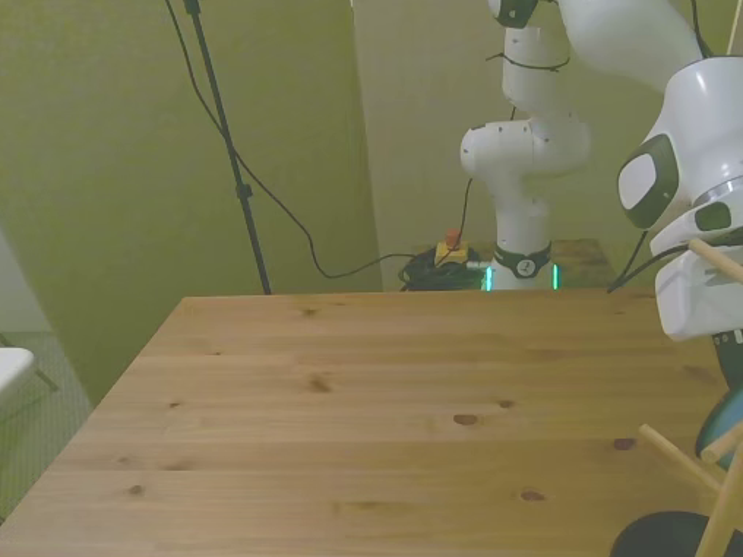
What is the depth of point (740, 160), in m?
0.491
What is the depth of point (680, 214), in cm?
58.4
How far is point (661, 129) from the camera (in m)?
0.568
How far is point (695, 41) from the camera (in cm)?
64.7
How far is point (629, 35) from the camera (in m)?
0.643
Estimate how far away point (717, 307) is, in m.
0.476
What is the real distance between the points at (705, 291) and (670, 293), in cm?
2.8
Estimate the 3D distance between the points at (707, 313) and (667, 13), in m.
0.379
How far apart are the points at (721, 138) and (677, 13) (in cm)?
24.4
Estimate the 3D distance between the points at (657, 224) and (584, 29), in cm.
25.3
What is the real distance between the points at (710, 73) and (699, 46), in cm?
17.5
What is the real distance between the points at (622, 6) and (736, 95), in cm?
21.2
